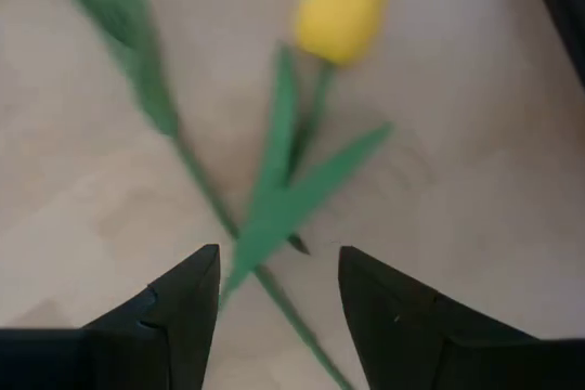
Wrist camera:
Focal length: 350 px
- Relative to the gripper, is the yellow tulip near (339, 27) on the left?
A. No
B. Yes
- A
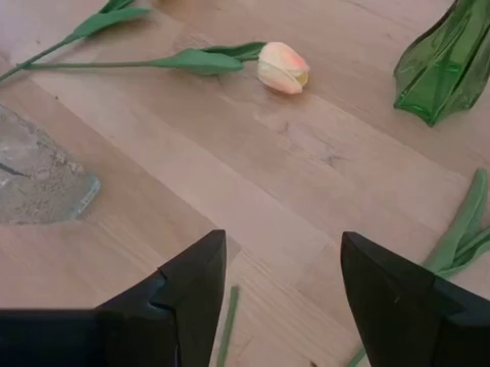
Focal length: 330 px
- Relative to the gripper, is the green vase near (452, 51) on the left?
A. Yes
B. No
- B
